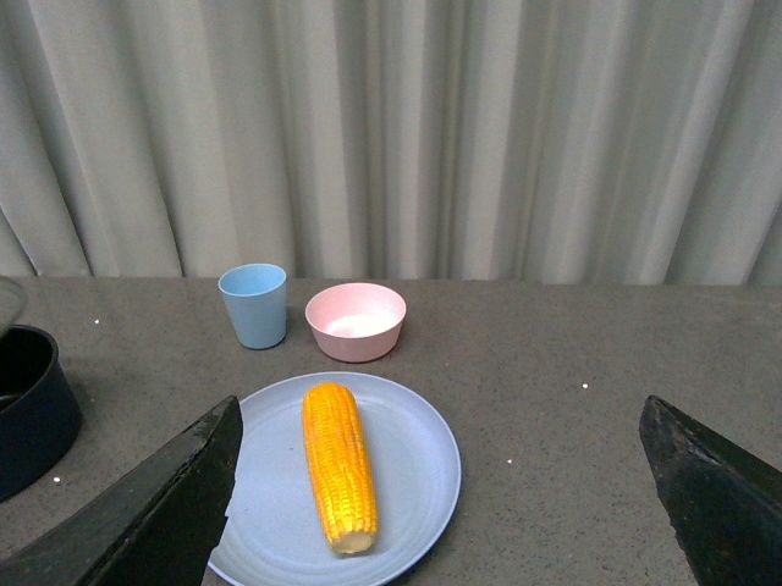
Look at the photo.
Query: How far off is the corn from the fingertips in each gripper direction? Measure in meters. Positive means right and up and forward.
Result: [-0.051, -0.229, 0.191]
